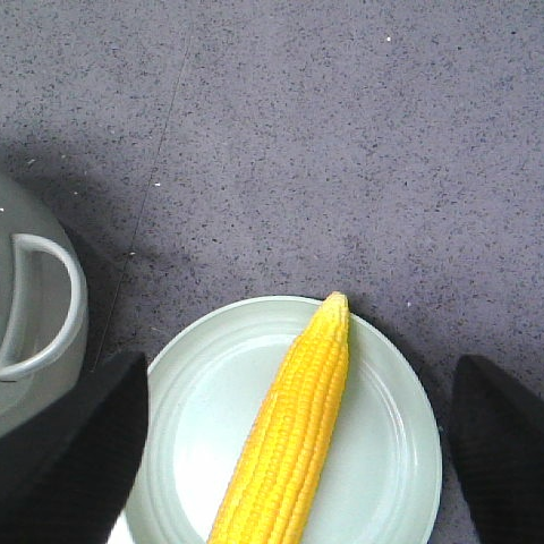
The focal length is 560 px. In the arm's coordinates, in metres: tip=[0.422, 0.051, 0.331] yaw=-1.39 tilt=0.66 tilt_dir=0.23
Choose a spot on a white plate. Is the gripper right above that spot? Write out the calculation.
White plate: pixel (210, 379)
Where the gripper would land: (310, 409)
Error right in the picture ~ -0.068 m
Error up in the picture ~ 0.019 m
Picture right, in the arm's axes = (cos(yaw), sin(yaw)) = (cos(-1.39), sin(-1.39)) = (0.180, -0.984)
Picture up, in the arm's axes = (-sin(yaw), cos(yaw)) = (0.984, 0.180)
Move = error right * picture right + error up * picture up = -0.068 * (0.180, -0.984) + 0.019 * (0.984, 0.180) = (0.006, 0.070) m
Goal = tip + move = (0.422, 0.051) + (0.006, 0.070) = (0.428, 0.121) m
Distance to move = sqrt(0.006**2 + 0.070**2) = 0.070 m
Lined up (within 0.02 m)? 0.070 >= 0.02, so no
